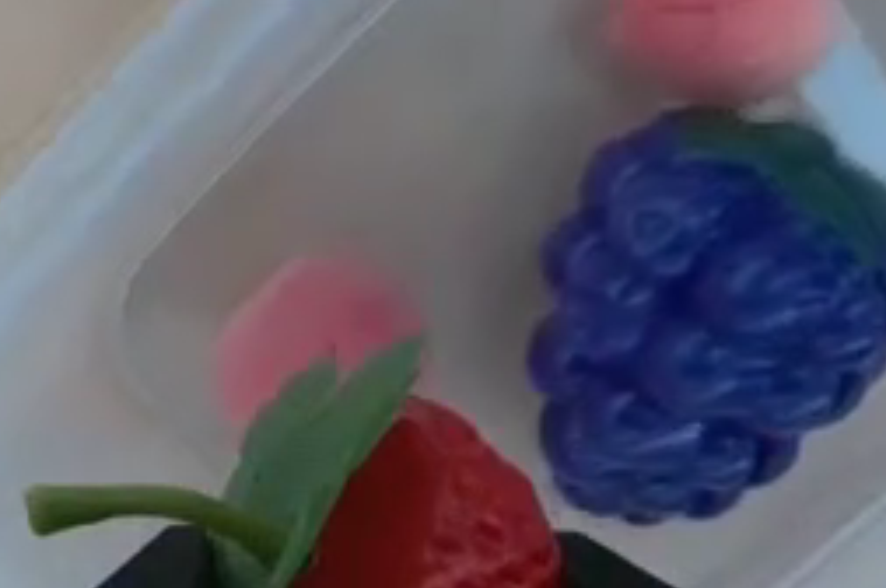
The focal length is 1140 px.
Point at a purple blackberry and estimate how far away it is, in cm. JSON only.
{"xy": [737, 264], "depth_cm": 13.9}
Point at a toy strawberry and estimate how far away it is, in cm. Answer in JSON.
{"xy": [376, 526], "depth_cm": 9.7}
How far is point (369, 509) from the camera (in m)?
0.099
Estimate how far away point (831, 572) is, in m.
0.207
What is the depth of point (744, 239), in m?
0.139
